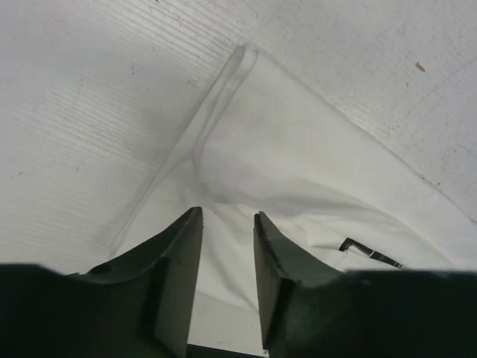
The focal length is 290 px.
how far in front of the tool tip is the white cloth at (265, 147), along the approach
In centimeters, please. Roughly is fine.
about 10 cm
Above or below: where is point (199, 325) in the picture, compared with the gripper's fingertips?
below
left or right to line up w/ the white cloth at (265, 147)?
right
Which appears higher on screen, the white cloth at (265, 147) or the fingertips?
the white cloth at (265, 147)
